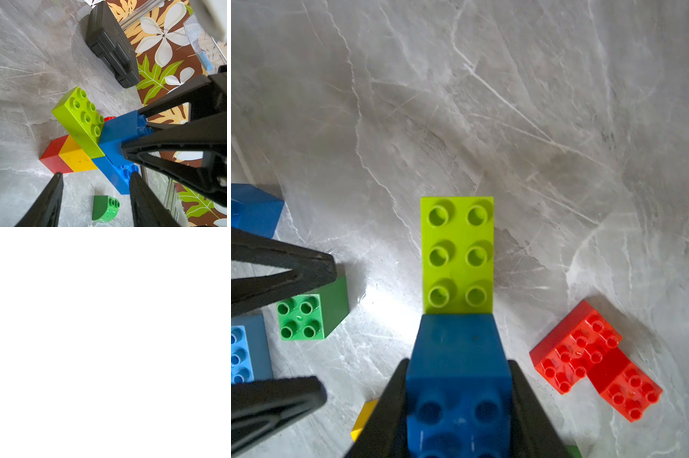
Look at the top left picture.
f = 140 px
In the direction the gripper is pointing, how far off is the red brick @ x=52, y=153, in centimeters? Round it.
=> Approx. 6 centimeters.
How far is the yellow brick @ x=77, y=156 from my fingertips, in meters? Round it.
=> 0.06 meters in a straight line.
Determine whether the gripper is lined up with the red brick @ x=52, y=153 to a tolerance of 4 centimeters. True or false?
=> false
